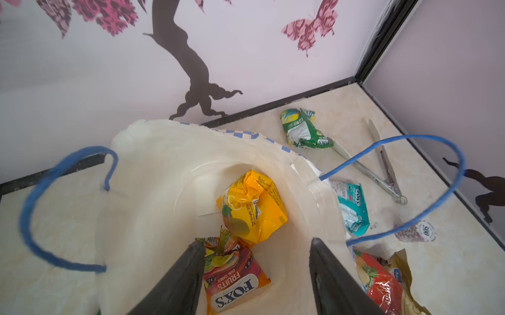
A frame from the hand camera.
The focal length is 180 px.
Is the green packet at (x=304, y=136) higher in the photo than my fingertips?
yes
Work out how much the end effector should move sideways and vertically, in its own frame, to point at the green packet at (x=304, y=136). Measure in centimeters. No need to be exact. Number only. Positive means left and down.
(-14, 10)
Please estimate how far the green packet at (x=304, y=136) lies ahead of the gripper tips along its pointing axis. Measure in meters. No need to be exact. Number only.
0.40
